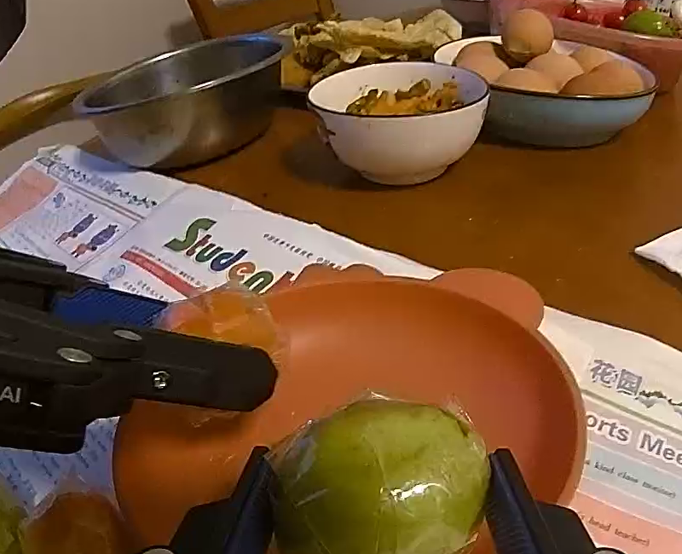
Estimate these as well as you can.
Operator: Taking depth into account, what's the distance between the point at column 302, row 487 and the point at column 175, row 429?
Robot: 10.1 cm
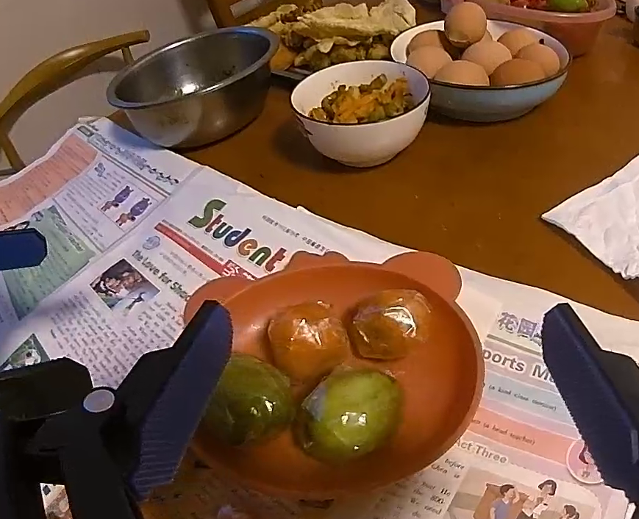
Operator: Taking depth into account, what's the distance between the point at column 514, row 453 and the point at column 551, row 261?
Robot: 13.5 cm
